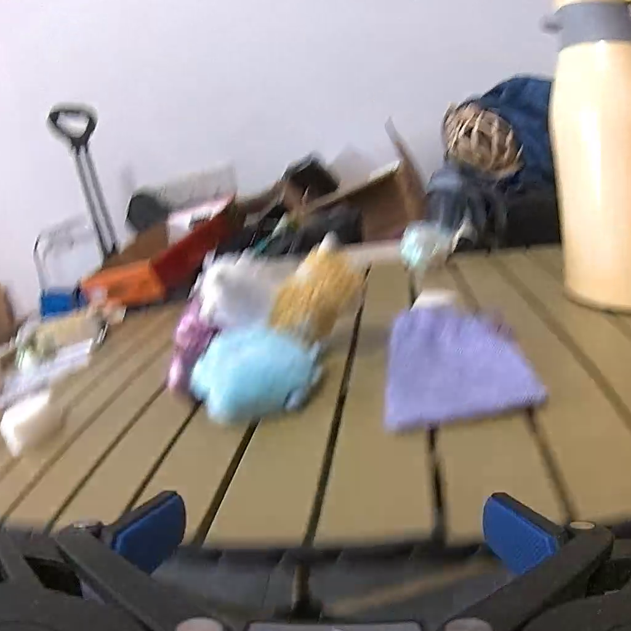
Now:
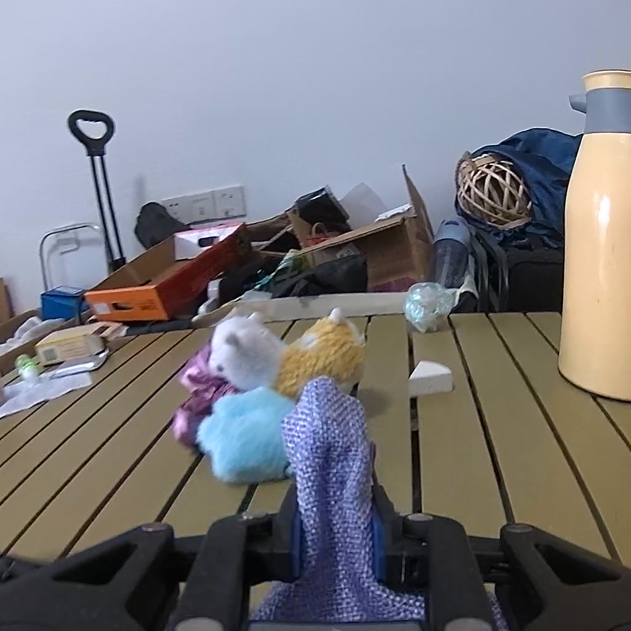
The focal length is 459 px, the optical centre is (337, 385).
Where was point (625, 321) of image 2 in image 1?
[626, 228]
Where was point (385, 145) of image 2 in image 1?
[369, 108]
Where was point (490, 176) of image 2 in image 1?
[477, 128]
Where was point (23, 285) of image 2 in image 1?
[20, 288]
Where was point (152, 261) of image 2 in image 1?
[146, 244]
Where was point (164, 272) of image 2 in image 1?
[158, 252]
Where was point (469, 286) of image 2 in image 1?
[467, 231]
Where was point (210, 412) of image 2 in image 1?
[204, 352]
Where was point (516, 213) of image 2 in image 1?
[507, 161]
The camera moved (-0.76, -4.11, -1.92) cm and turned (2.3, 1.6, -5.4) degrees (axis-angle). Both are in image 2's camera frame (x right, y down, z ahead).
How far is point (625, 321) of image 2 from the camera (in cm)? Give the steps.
Same point in image 1: (626, 228)
Lens distortion: too large to triangulate
Estimated depth ~ 35.4 cm
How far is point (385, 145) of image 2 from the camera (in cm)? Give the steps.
Same point in image 1: (369, 108)
Lens distortion: too large to triangulate
Estimated depth ~ 110.2 cm
